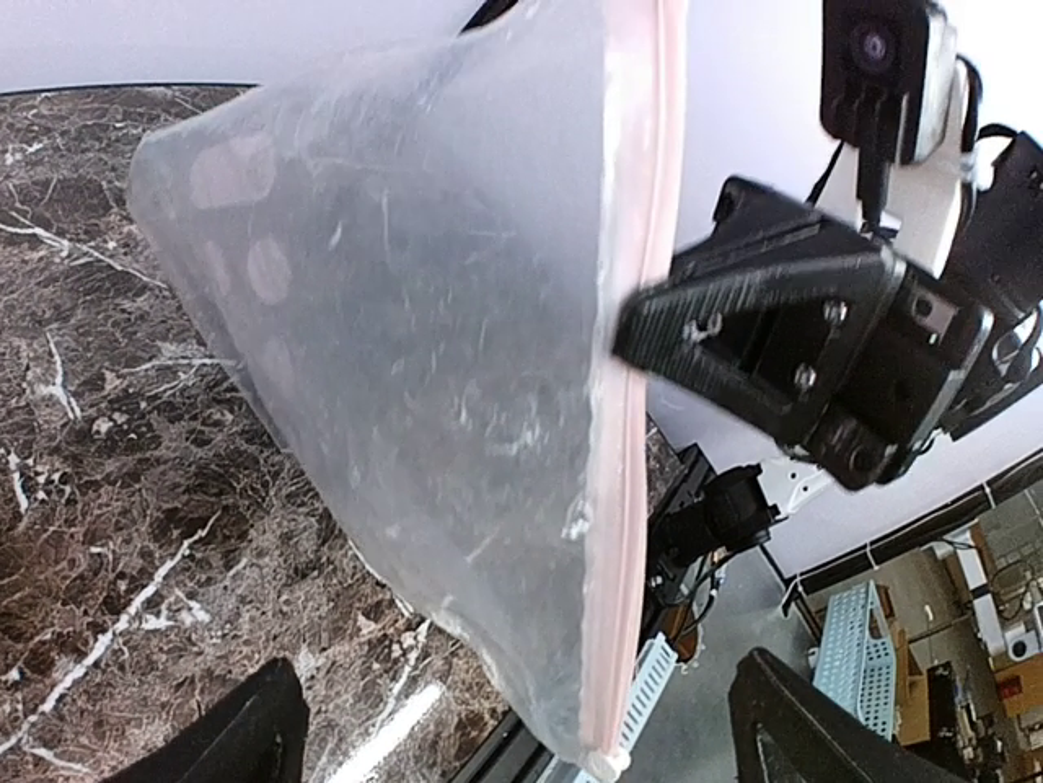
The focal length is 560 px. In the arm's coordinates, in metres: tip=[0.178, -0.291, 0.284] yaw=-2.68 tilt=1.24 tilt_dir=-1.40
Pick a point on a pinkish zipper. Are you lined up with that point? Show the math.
Pinkish zipper: at (628, 490)
Going straight down, the gripper lands at: (214, 728)
Gap right in the image ≈ 0.035 m
Gap up in the image ≈ 0.055 m
Image right, in the arm's axes = (cos(yaw), sin(yaw)) = (cos(-2.68), sin(-2.68)) = (-0.895, -0.445)
Image up, in the arm's axes = (-sin(yaw), cos(yaw)) = (0.445, -0.895)
Move = gap right × image right + gap up × image up = 0.035 × (-0.895, -0.445) + 0.055 × (0.445, -0.895) = (-0.007, -0.065) m
Target = tip + move = (0.178, -0.291) + (-0.007, -0.065) = (0.171, -0.356) m
Length of the move = √((-0.007)² + (-0.065)²) = 0.065 m
Lined up (within 0.02 m)? 0.065 ≥ 0.02, so no
